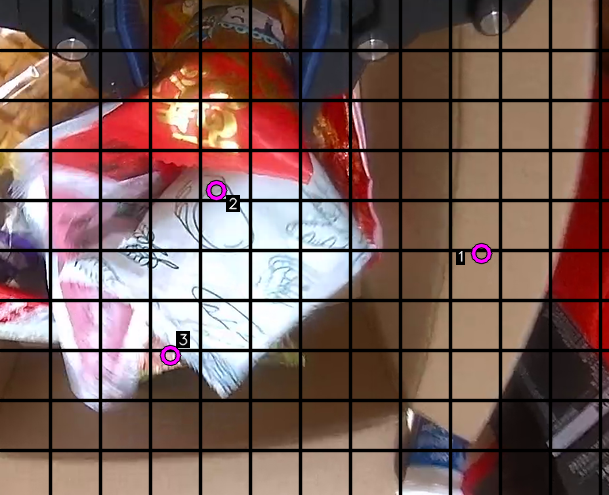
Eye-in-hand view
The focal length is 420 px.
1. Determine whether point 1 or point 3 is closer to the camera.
point 1
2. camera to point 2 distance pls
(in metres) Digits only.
0.116
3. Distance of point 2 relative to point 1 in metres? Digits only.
0.085
